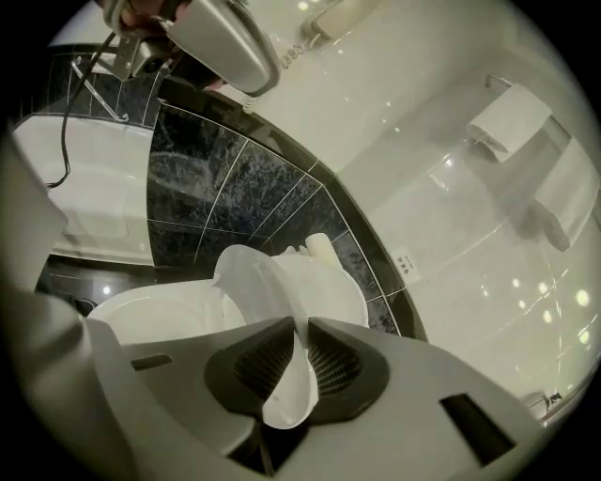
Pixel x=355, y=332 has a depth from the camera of 0.075m.
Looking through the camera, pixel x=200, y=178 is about 0.342m away.
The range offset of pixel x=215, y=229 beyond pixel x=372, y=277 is 0.165m.
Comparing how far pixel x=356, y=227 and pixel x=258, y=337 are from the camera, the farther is pixel x=356, y=227.
